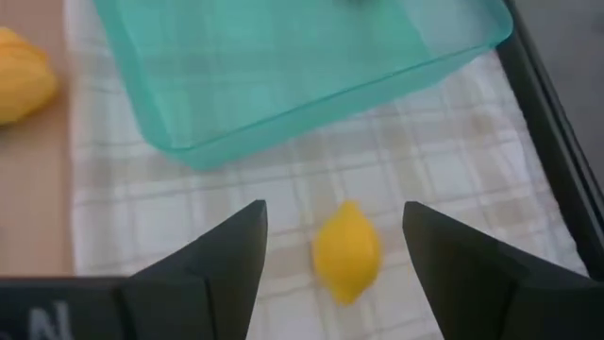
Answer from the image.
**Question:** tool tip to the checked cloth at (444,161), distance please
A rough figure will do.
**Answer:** Estimated at 18 cm.

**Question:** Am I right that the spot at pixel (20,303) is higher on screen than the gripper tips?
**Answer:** No.

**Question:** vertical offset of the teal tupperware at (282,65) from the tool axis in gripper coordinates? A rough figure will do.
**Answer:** Shift 5 cm up.

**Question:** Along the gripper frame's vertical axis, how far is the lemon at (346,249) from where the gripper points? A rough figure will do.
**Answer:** Go 5 cm down.

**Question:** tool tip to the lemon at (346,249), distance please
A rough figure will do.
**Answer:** Estimated at 7 cm.

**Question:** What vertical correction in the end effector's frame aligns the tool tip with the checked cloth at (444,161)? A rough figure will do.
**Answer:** It's 3 cm down in the gripper's frame.

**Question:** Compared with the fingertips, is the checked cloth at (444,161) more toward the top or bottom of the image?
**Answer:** The checked cloth at (444,161) is nearer the top of the image than the fingertips.

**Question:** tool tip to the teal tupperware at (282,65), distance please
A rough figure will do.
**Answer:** Estimated at 17 cm.

